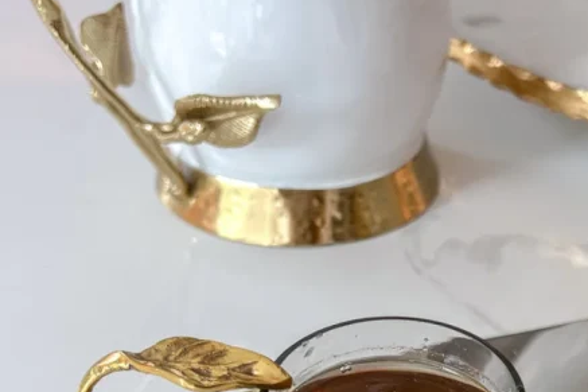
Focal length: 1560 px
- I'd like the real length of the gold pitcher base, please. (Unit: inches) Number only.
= 3.9
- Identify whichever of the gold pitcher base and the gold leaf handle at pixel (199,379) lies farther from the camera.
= gold pitcher base
